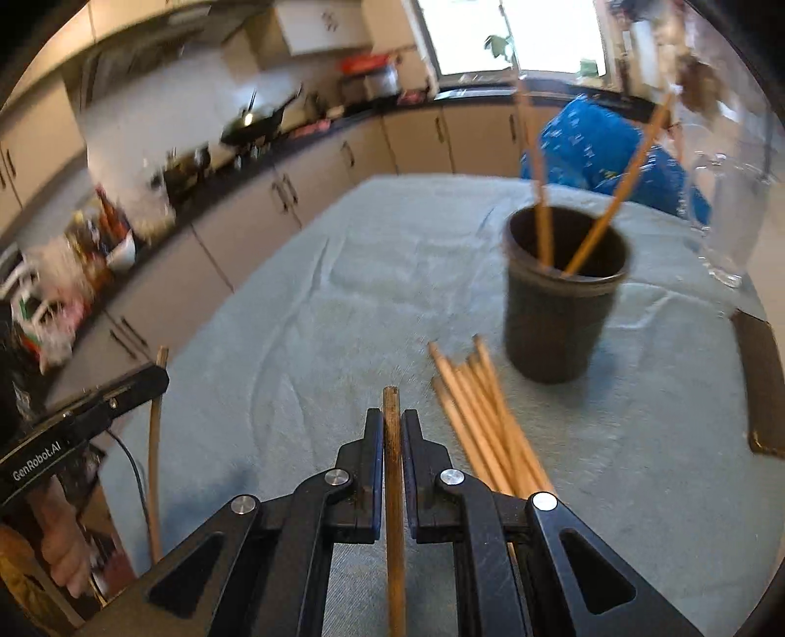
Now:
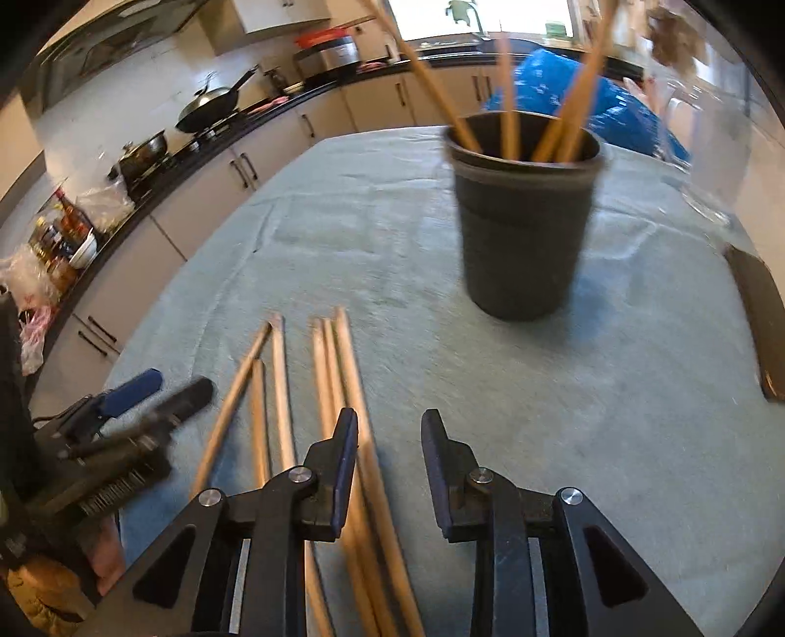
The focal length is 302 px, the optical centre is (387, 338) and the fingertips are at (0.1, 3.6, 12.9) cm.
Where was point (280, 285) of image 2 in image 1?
[339, 328]
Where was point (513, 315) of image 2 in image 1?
[543, 379]
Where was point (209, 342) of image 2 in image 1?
[269, 376]
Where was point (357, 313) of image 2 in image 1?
[412, 366]
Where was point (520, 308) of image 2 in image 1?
[550, 374]
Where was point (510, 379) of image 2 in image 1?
[534, 431]
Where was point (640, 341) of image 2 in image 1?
[645, 402]
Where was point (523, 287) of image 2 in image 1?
[556, 358]
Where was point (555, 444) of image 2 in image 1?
[564, 484]
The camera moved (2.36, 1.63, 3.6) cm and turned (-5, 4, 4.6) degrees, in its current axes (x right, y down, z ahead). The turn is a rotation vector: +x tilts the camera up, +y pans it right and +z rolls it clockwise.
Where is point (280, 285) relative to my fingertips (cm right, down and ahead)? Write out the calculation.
In image 1: (339, 328)
Lens distortion: too large to triangulate
Estimated depth ~ 23.7 cm
Right of the camera ~ -8.9 cm
Down from the camera ~ -4.4 cm
Offset = (right, down, depth) - fingertips = (-8.9, -4.4, 23.7) - (0.1, 3.6, 12.9) = (-9.0, -8.0, 10.8) cm
Between the fingers? no
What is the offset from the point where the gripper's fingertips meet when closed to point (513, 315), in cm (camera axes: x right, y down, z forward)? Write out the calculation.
In image 1: (543, 379)
Lens distortion: too large to triangulate
Estimated depth ~ 15.9 cm
Right of the camera ~ 7.1 cm
Down from the camera ~ -1.3 cm
Offset = (right, down, depth) - fingertips = (7.1, -1.3, 15.9) - (0.1, 3.6, 12.9) = (7.0, -4.9, 3.0) cm
Between the fingers? no
